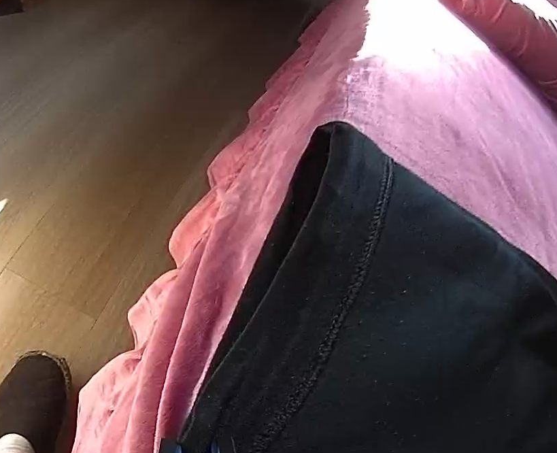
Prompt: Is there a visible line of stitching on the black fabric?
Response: Yes, a seam runs along the black fabric near its edge.

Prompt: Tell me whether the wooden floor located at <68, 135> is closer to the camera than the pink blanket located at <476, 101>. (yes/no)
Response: No

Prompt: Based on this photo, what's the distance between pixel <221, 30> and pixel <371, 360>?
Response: 117.7 cm

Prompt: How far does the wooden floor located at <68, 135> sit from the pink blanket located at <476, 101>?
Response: 65.4 cm

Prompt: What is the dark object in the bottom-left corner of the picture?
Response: a dark shoe

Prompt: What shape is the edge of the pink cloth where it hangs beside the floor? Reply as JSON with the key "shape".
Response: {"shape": "wavy"}

